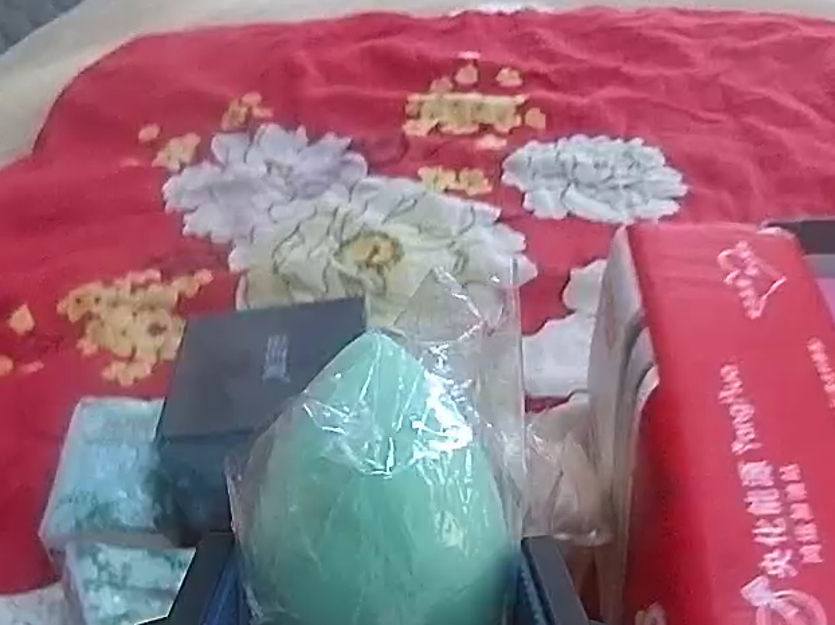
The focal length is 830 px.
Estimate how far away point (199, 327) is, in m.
0.32
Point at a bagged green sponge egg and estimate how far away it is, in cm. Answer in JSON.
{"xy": [376, 541], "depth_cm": 10.7}
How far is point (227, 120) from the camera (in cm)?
60.2
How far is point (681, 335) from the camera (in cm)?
23.0
